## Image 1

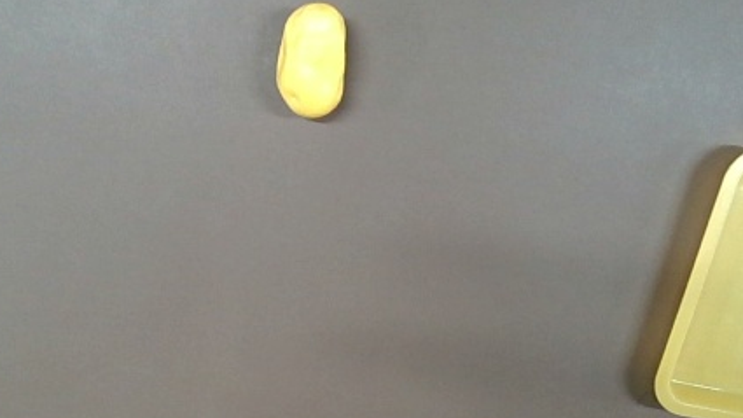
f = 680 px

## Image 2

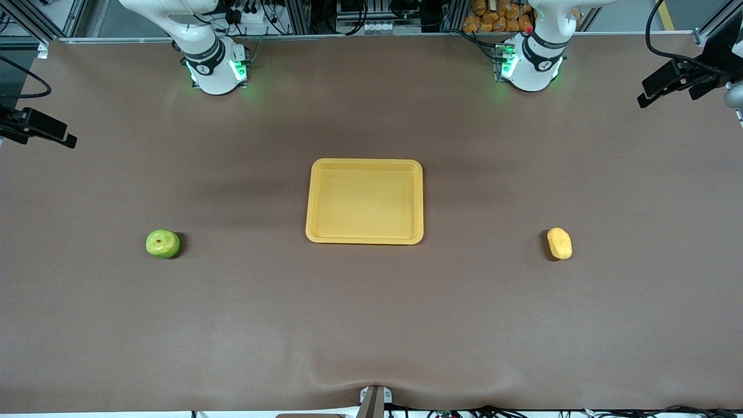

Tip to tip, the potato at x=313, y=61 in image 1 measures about ninety-three millimetres.
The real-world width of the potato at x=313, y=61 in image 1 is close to sixty millimetres.
